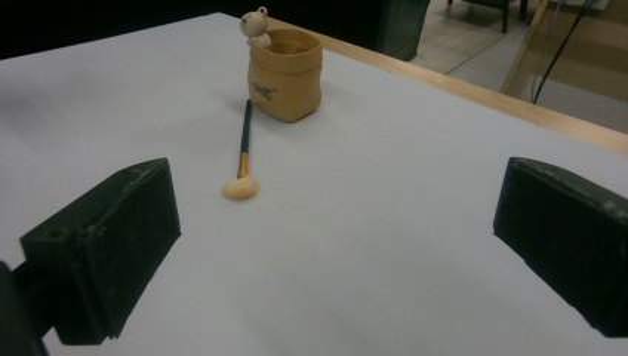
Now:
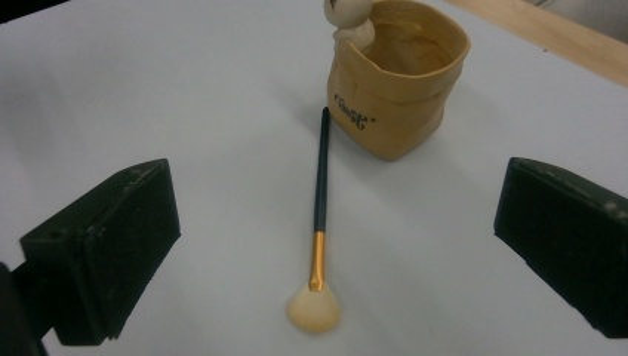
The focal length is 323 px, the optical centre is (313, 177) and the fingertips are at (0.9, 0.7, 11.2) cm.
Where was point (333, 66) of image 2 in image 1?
[249, 65]
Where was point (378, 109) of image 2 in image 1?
[276, 80]
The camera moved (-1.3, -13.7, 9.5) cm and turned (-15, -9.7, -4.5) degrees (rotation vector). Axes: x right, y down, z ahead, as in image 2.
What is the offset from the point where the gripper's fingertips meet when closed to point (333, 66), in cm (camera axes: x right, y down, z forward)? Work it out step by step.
In image 1: (249, 65)
Lens distortion: small
Without the rotation = (249, 65) rotated by (15, 9.7, 4.5) degrees = (313, -42)
Parallax in y = -42 − 66 = -108 px
Pixels from centre = -42 − 177 = -219 px
Depth = (focal length × move down − pixels from centre × move ahead) / parallax = (323 × (-13.7) − (-219) × 9.5) / (-108) = (-4425.1 − (-2080.5)) / (-108) = -2344.6 / (-108) = 21.7 cm
Right of the camera = (x − centre x) × depth / focal length = (333 − 313) × 21.7 / 323 = 1.3 cm
Down from the camera = (y − centre y) × depth / focal length = (66 − 177) × 21.7 / 323 = -7.5 cm
Offset = (right, down, depth) − fingertips = (1.3, -7.5, 21.7) − (0.9, 0.7, 11.2) = (0.4, -8.2, 10.5) cm
Would the fingertips close on that exact spot? no
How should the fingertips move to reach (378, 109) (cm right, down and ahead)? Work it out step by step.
In image 1: (276, 80)
Lens distortion: small
Without the rotation = (276, 80) rotated by (15, 9.7, 4.5) degrees = (342, -23)
Parallax in y = -23 − 109 = -132 px
Pixels from centre = -23 − 177 = -200 px
Depth = (focal length × move down − pixels from centre × move ahead) / parallax = (323 × (-13.7) − (-200) × 9.5) / (-132) = (-4425.1 − (-1900)) / (-132) = -2525.1 / (-132) = 19.1 cm
Right of the camera = (x − centre x) × depth / focal length = (378 − 313) × 19.1 / 323 = 3.8 cm
Down from the camera = (y − centre y) × depth / focal length = (109 − 177) × 19.1 / 323 = -4.0 cm
Offset = (right, down, depth) − fingertips = (3.8, -4.0, 19.1) − (0.9, 0.7, 11.2) = (2.9, -4.7, 7.9) cm
Would the fingertips close on that exact spot? no
